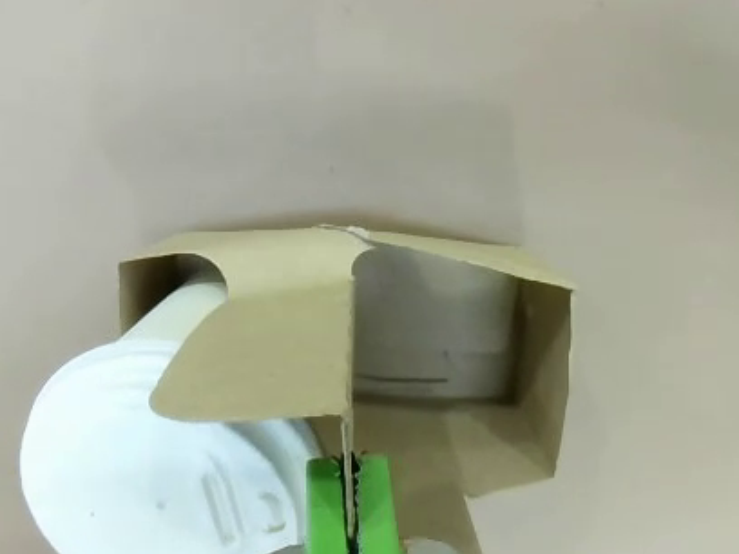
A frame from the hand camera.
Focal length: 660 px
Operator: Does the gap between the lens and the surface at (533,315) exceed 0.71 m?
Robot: no
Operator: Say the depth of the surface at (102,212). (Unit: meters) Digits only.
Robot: 0.322
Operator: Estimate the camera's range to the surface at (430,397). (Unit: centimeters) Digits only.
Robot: 34.1
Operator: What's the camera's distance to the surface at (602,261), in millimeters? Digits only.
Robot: 332
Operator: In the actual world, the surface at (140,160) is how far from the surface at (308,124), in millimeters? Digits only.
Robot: 88
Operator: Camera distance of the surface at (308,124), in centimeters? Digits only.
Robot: 31.8
